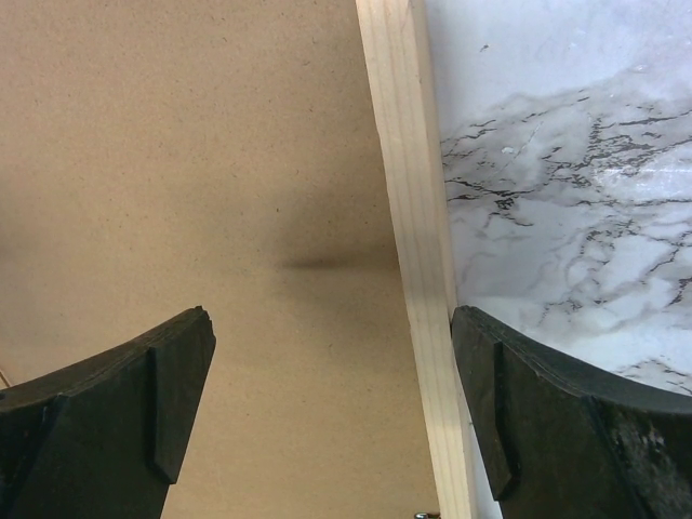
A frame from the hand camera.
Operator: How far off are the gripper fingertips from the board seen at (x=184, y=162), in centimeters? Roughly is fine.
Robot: About 9 cm
